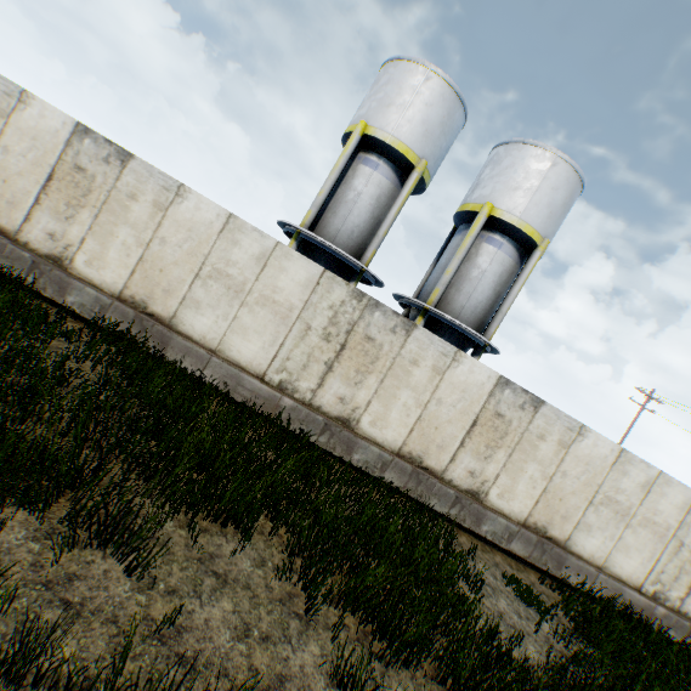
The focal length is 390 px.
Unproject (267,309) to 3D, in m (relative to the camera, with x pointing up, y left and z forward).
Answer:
(0.85, 1.77, 8.88)

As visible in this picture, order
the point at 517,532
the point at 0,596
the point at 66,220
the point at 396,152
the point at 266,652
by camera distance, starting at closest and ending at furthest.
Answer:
the point at 0,596 < the point at 266,652 < the point at 66,220 < the point at 517,532 < the point at 396,152

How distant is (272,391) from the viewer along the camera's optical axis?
9.03 metres

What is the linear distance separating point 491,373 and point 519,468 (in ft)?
8.14

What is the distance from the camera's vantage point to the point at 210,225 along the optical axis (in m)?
8.63

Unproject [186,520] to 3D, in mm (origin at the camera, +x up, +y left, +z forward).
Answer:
(-2079, 1892, 4714)

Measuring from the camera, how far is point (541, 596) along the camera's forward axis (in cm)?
858

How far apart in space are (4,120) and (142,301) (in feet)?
15.4

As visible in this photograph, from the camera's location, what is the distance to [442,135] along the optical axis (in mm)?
14791

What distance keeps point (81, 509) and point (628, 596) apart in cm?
1259

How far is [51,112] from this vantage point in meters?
8.21

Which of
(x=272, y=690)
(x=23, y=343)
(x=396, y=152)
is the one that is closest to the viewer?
(x=272, y=690)

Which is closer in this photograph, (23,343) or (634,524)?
(23,343)

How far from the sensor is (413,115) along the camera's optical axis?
1410 centimetres

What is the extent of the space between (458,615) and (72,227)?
1025cm

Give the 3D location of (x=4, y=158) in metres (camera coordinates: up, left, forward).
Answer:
(4.00, 7.28, 8.25)

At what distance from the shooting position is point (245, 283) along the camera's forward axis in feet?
28.9

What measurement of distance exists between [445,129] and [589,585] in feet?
50.5

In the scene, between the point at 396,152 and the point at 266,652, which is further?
the point at 396,152

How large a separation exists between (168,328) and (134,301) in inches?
36.9

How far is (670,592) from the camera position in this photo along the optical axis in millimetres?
10169

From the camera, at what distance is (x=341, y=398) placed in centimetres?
918

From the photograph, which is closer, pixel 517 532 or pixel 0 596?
pixel 0 596
